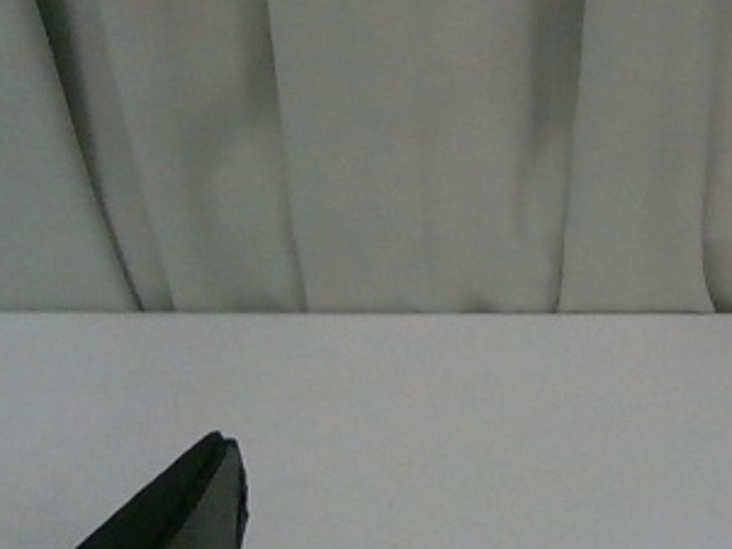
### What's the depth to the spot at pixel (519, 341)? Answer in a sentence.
It's 54.0 cm away.

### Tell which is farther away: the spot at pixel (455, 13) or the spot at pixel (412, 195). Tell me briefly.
The spot at pixel (412, 195), I'd say.

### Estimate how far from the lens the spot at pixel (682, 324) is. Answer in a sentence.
That's 53.8 cm.

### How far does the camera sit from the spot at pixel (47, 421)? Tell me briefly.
Looks like 52.6 cm.

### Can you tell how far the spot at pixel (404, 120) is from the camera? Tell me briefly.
Estimated at 47.3 cm.

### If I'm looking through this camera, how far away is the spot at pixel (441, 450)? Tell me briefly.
Roughly 47.8 cm.

